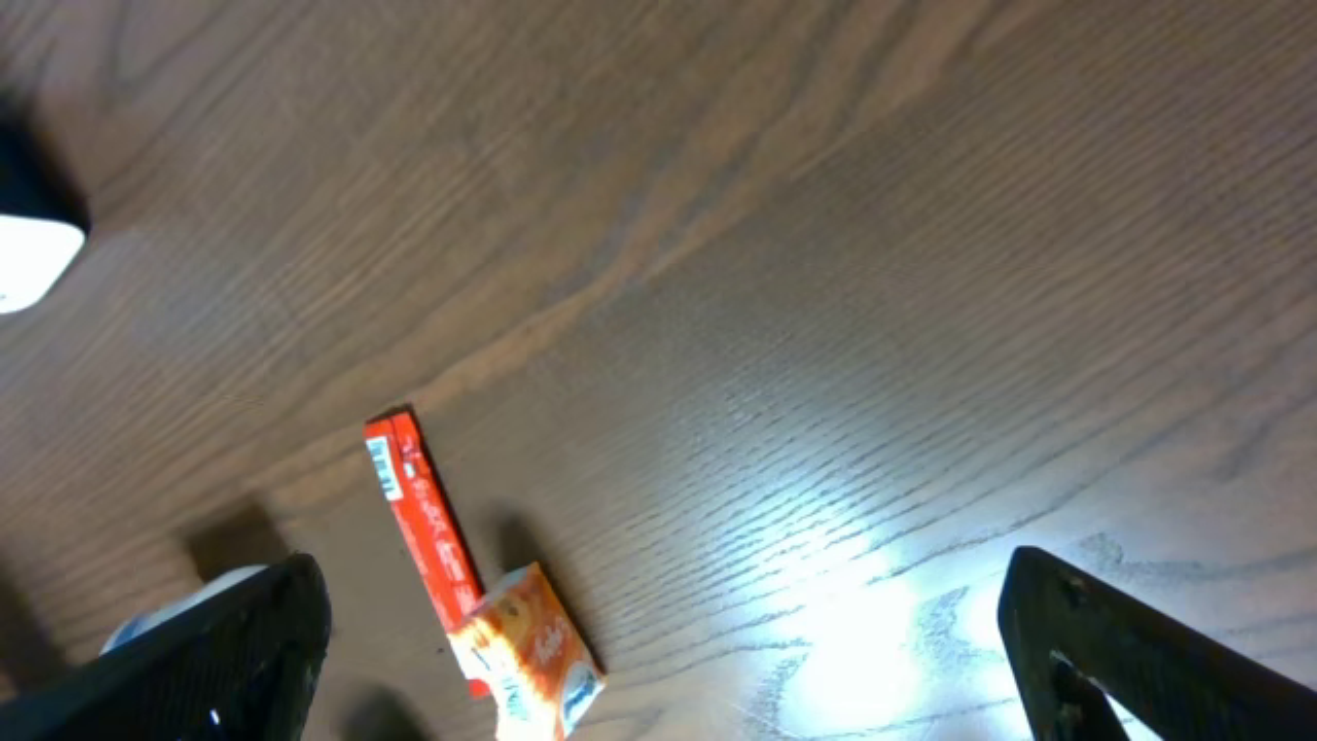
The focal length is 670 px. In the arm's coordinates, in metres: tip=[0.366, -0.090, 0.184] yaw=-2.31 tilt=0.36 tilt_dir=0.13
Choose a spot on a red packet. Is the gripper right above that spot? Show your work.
Red packet: at (408, 482)
Going straight down, the gripper lands at: (786, 363)
Offset right in the picture ≈ -0.185 m
Offset up in the picture ≈ -0.070 m
Picture right, in the arm's axes = (cos(yaw), sin(yaw)) = (cos(-2.31), sin(-2.31)) = (-0.674, -0.739)
Picture up, in the arm's axes = (-sin(yaw), cos(yaw)) = (0.739, -0.674)
Move = offset right × picture right + offset up × picture up = -0.185 × (-0.674, -0.739) + (-0.070) × (0.739, -0.674) = (0.073, 0.184) m
Target = tip + move = (0.366, -0.090) + (0.073, 0.184) = (0.439, 0.094) m
Distance to move = √(0.073² + 0.184²) = 0.198 m
Lined up (within 0.02 m)? 0.198 ≥ 0.02, so no
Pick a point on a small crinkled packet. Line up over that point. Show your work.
Small crinkled packet: at (519, 647)
Going straight down, the gripper lands at: (786, 363)
Offset right in the picture ≈ -0.108 m
Offset up in the picture ≈ -0.127 m
Picture right, in the arm's axes = (cos(yaw), sin(yaw)) = (cos(-2.31), sin(-2.31)) = (-0.674, -0.739)
Picture up, in the arm's axes = (-sin(yaw), cos(yaw)) = (0.739, -0.674)
Move = offset right × picture right + offset up × picture up = -0.108 × (-0.674, -0.739) + (-0.127) × (0.739, -0.674) = (-0.021, 0.165) m
Target = tip + move = (0.366, -0.090) + (-0.021, 0.165) = (0.345, 0.075) m
Distance to move = √((-0.021)² + 0.165²) = 0.166 m
Lined up before moving (within 0.02 m)? 0.166 ≥ 0.02, so no
